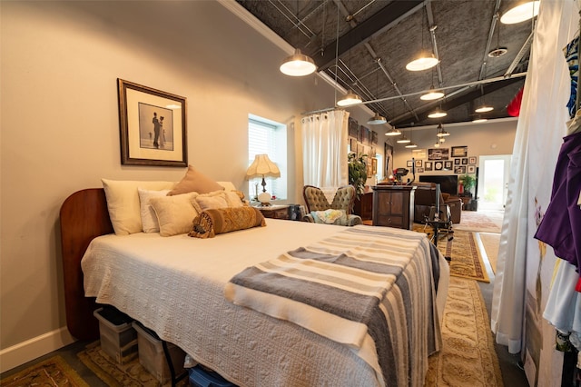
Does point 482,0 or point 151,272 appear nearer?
point 151,272

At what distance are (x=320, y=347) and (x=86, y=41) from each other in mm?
2573

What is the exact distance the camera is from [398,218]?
385 centimetres

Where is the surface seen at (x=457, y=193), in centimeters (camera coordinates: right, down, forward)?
(616, 2, 891)

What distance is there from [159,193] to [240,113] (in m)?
1.67

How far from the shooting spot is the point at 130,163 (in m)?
2.12

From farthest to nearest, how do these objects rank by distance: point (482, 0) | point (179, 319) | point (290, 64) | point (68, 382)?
point (482, 0), point (290, 64), point (68, 382), point (179, 319)

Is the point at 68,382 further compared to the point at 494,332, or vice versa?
the point at 494,332

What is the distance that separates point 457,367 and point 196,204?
210 cm

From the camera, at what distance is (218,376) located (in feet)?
3.47

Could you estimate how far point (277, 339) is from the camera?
79cm

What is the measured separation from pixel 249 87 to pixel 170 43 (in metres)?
1.14

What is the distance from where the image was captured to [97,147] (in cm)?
193

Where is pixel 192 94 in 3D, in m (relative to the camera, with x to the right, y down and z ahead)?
(-1.07, -1.08, 2.65)

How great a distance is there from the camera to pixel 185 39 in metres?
2.55

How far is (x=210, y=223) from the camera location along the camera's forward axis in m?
1.80

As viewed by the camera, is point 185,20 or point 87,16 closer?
point 87,16

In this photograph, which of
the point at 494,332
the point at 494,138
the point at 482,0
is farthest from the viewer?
the point at 494,138

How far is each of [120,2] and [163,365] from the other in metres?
2.75

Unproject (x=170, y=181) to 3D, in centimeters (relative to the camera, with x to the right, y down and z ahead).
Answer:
(-121, -12, 245)

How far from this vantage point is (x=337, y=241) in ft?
5.16

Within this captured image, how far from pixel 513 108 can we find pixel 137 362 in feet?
15.8

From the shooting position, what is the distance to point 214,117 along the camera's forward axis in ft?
9.49
